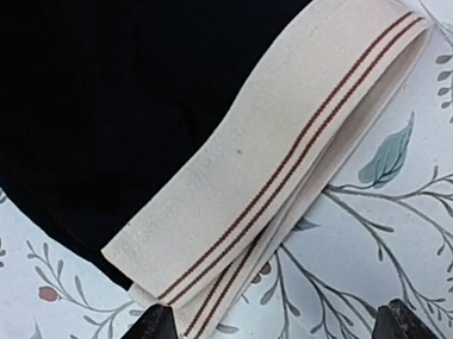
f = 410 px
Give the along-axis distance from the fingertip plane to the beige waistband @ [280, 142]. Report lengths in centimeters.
Still 5.9 centimeters.
